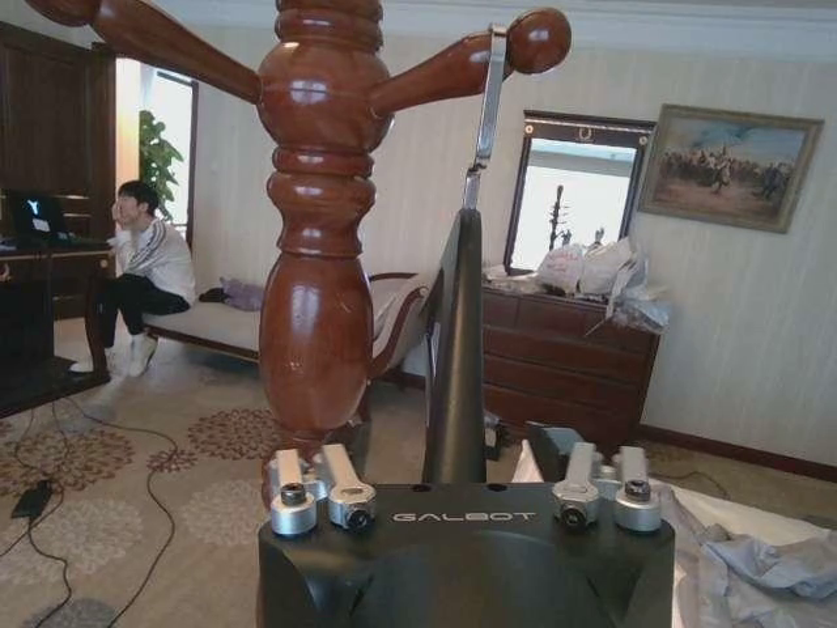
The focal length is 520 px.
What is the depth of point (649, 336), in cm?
272.9
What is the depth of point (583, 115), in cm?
297.3
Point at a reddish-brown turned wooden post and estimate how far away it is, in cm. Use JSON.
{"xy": [323, 92], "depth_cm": 29.6}
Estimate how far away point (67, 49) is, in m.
3.60
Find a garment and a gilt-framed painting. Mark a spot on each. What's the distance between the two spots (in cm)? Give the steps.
Garment: at (154, 254), depth ≈ 308.1 cm
Gilt-framed painting: at (722, 166), depth ≈ 290.5 cm
Offset in the image plane ≈ 334.9 cm
Depth offset = 308.1 - 290.5 = 17.6 cm
Straight-line distance = √(offset in the image plane² + depth offset²) = √(334.9² + 17.6²) = 335.4 cm
